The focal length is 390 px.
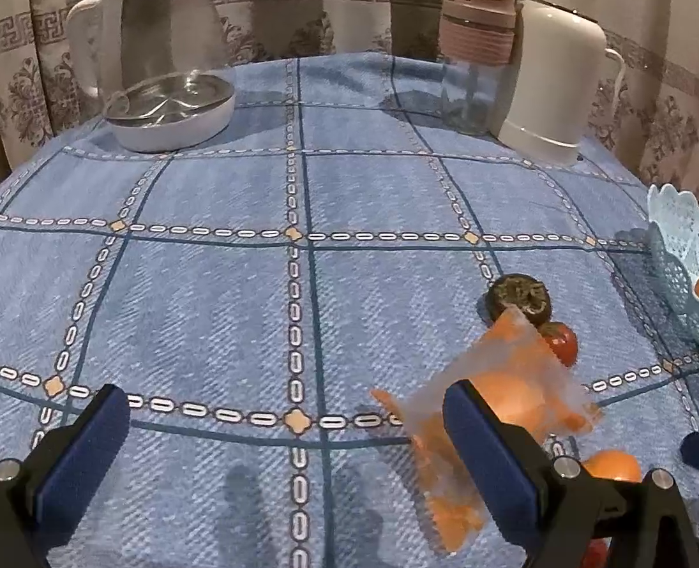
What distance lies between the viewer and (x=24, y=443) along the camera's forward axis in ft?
0.42

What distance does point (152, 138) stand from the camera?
332 millimetres

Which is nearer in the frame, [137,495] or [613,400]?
[137,495]

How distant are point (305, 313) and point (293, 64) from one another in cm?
38.5

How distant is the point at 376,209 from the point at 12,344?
0.26 metres

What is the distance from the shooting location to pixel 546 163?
0.40 m

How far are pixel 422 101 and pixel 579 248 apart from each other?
0.30m

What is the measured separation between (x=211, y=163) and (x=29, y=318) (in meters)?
0.21

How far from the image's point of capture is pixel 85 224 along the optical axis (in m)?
0.24

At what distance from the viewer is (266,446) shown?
0.16 m

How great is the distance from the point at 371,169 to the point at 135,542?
313 mm

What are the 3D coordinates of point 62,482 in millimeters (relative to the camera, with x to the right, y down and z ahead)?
(-59, 44, 59)

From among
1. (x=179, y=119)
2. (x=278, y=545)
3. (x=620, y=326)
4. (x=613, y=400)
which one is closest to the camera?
(x=278, y=545)

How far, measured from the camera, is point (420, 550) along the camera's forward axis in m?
0.13

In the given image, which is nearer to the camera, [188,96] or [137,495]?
[137,495]

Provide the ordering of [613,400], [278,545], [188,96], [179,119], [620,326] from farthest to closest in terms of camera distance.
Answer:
[188,96] > [179,119] > [620,326] > [613,400] > [278,545]

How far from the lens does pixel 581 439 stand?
0.17m

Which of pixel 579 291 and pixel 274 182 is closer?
pixel 579 291

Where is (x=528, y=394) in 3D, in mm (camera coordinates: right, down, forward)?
(71, 42, 137)

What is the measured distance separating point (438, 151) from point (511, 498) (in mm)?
353

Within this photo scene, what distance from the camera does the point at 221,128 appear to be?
14.91 inches

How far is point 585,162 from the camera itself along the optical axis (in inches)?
16.85

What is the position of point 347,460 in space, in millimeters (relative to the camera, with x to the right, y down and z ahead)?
(1, 76, 159)
